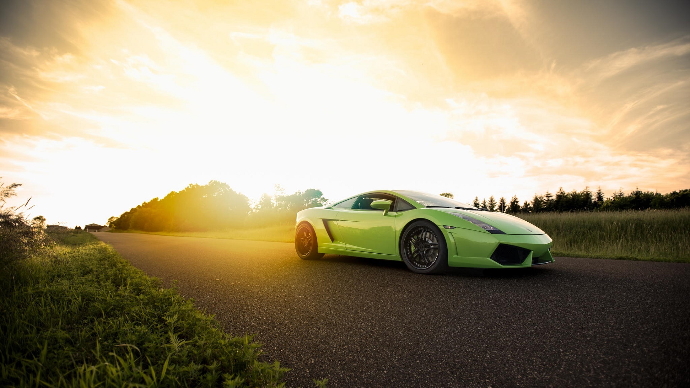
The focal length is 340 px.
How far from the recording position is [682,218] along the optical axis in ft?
34.8

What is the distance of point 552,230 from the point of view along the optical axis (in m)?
12.2

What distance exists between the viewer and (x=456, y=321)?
2688mm

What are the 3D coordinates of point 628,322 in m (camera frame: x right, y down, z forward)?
(2.06, 0.94, 2.50)

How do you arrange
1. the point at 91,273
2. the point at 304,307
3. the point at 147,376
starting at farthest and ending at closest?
1. the point at 91,273
2. the point at 304,307
3. the point at 147,376

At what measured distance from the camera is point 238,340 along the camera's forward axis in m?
2.20

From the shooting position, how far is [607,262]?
19.0 ft

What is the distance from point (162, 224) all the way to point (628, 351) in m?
65.9

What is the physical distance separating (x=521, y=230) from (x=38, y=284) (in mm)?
5615

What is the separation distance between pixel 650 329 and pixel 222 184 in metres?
65.5

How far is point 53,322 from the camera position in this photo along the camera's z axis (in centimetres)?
246

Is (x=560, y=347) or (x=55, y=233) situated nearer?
(x=560, y=347)

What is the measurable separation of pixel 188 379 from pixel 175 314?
3.83ft

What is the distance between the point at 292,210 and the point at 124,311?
36.6 meters

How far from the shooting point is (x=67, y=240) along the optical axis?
11836mm

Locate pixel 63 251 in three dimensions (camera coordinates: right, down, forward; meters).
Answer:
(-5.79, 1.18, 7.08)

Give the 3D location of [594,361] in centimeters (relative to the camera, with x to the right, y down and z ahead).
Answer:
(139, 93, 192)

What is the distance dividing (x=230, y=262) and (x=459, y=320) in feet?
15.9

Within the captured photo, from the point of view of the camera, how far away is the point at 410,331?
8.18ft

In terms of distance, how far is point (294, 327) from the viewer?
2676mm

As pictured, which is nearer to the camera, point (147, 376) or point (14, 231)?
point (147, 376)

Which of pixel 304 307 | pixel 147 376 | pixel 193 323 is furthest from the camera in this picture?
pixel 304 307

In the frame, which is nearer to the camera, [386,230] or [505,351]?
[505,351]
